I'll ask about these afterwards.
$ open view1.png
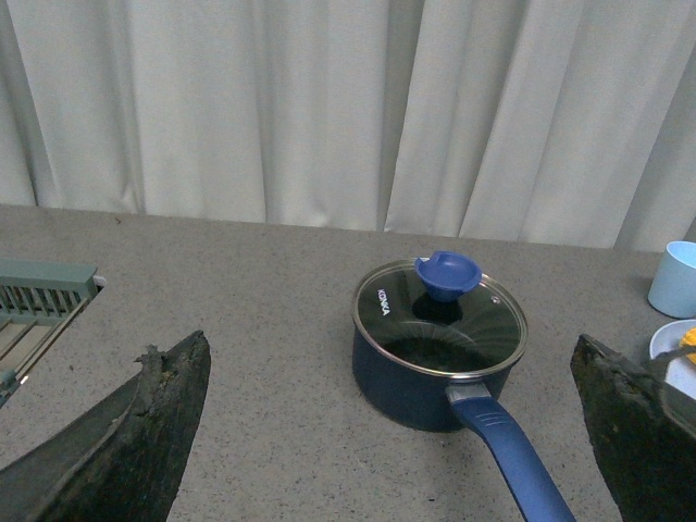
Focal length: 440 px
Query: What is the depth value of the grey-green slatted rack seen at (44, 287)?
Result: 22.7 in.
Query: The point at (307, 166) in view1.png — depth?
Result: 26.5 in.
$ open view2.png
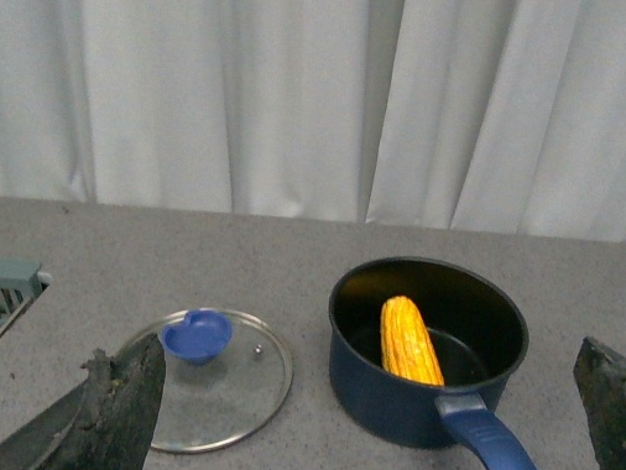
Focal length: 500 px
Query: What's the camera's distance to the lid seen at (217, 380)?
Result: 17.8 in.
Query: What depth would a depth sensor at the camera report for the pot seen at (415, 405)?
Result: 14.3 in.
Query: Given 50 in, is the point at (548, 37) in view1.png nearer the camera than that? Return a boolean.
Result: True
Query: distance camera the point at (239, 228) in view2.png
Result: 27.4 in.
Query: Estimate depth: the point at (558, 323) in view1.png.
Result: 22.0 in.
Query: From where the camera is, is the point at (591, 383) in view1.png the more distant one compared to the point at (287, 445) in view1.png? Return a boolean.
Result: False
